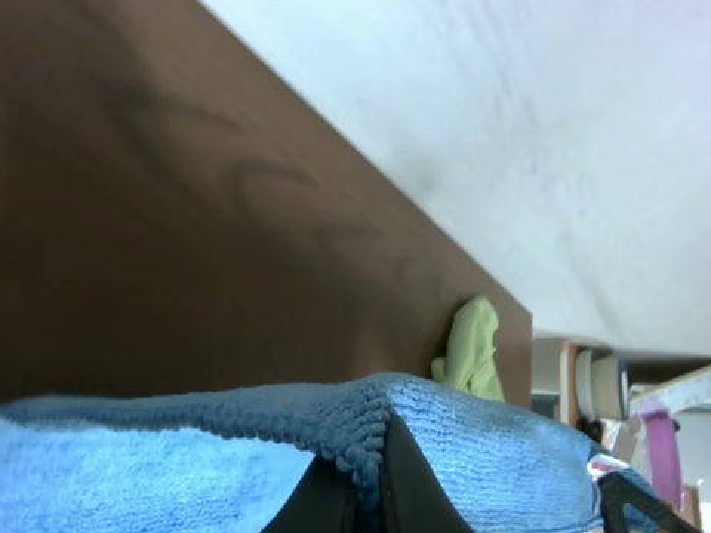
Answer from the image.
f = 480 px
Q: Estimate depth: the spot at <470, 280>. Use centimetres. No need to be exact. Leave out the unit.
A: 72
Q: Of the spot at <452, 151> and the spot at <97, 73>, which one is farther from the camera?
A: spot at <452, 151>
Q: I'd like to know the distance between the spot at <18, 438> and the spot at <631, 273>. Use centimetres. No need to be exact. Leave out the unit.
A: 84
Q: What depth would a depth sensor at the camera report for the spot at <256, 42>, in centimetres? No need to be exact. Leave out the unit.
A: 37
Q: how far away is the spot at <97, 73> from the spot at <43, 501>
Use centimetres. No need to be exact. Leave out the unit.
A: 22
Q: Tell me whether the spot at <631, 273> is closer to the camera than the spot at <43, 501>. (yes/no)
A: no
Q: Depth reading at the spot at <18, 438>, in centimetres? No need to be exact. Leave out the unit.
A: 20
